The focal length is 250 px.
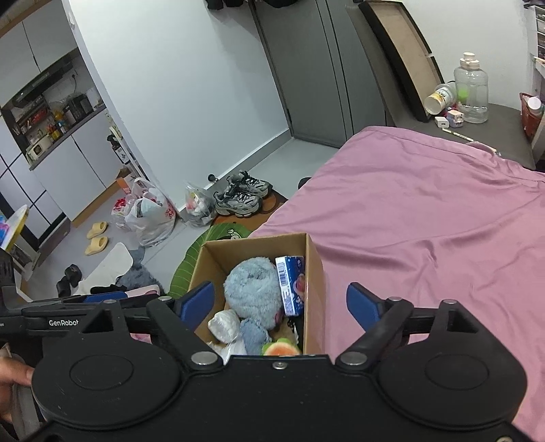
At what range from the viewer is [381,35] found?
1.749 ft

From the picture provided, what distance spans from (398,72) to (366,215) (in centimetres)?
50.9

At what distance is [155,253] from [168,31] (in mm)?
1148

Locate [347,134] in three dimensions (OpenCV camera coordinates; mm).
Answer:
(388, -508, 1349)

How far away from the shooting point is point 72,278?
124.1cm

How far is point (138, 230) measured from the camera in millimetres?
1185

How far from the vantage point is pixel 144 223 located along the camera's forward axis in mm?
1167

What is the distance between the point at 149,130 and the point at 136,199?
14.82 inches

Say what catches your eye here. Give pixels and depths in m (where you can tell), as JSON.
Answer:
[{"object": "clear water jug", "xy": [471, 90]}, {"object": "pink bedsheet", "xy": [425, 221], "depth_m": 0.366}]

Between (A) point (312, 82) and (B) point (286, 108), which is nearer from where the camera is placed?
(A) point (312, 82)

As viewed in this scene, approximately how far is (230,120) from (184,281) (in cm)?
89.5

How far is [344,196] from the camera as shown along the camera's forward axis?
461mm

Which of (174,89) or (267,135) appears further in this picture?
(267,135)

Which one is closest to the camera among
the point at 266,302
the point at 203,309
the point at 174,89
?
the point at 203,309

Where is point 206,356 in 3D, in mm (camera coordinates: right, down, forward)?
(-18, 34, 56)

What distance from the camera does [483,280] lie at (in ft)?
0.866

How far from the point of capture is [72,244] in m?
1.644

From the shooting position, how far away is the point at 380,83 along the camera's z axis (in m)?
0.587
